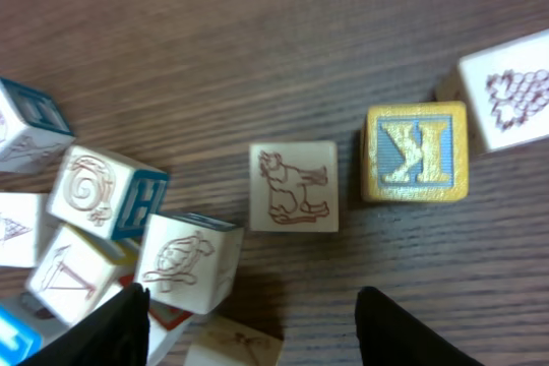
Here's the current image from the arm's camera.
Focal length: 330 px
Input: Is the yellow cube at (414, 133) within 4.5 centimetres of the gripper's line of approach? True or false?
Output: False
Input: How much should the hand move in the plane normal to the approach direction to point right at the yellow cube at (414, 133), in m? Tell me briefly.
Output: The gripper should go 0.048 metres right and 0.042 metres up.
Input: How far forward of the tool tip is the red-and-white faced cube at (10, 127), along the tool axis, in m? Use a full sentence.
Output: Measured along the approach axis, the fingertips are short of the red-and-white faced cube at (10, 127) by 0.064 metres.
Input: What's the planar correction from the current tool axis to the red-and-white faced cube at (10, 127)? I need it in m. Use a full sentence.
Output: It's 0.108 metres left and 0.034 metres up in the gripper's frame.
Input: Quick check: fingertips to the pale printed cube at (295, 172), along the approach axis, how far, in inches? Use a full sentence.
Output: Depth-wise, along the approach, the pale printed cube at (295, 172) lies in front of the fingers by 1.2 inches.
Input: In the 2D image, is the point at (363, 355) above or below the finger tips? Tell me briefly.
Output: The point at (363, 355) appears below the finger tips in the 2D image.
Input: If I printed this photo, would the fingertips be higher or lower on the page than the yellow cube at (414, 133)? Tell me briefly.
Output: In the photo, the fingertips appear lower than the yellow cube at (414, 133).
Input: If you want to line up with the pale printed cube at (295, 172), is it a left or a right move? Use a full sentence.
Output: The lateral correction needed for the pale printed cube at (295, 172) is to the right.
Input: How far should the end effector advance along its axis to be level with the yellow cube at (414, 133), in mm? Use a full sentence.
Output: In the pointing direction, the distance still to close between the jaws and the yellow cube at (414, 133) is 30 millimetres.
